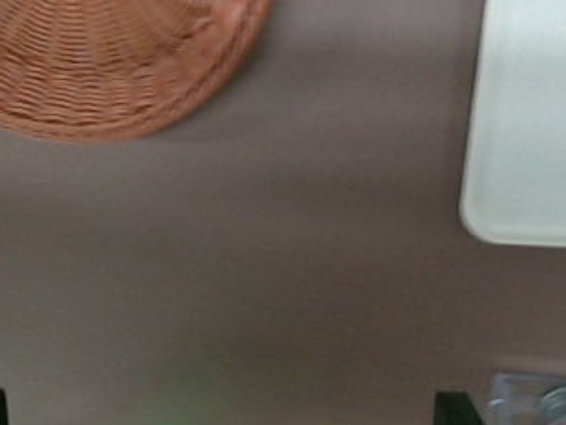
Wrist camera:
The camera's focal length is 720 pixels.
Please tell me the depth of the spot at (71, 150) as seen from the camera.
About 57.4 centimeters.
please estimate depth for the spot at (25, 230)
About 61.0 centimeters.
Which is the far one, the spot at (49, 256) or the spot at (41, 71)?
The spot at (49, 256).
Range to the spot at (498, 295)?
About 60.0 centimeters.
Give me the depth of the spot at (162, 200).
About 58.7 centimeters.
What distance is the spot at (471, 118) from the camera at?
About 53.6 centimeters.
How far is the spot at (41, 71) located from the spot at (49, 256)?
About 16.8 centimeters.
